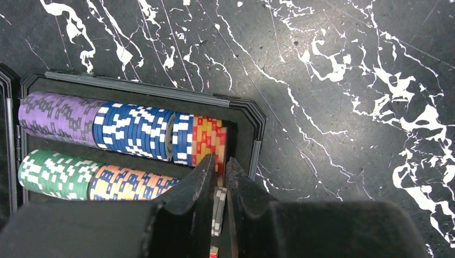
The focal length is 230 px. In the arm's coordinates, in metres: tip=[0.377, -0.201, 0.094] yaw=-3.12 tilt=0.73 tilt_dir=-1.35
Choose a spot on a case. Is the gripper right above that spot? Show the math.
Case: at (241, 114)
Spot straight below the gripper: (223, 153)
Offset right in the picture ≈ 0.012 m
Offset up in the picture ≈ 0.027 m
Picture right, in the arm's axes = (cos(yaw), sin(yaw)) = (cos(-3.12), sin(-3.12)) = (-1.000, -0.022)
Picture up, in the arm's axes = (-sin(yaw), cos(yaw)) = (0.022, -1.000)
Move = offset right × picture right + offset up × picture up = 0.012 × (-1.000, -0.022) + 0.027 × (0.022, -1.000) = (-0.011, -0.027) m
Target = tip + move = (0.377, -0.201) + (-0.011, -0.027) = (0.366, -0.228) m
Length of the move = √((-0.011)² + (-0.027)²) = 0.029 m
Lined up (within 0.02 m)? 0.029 ≥ 0.02, so no
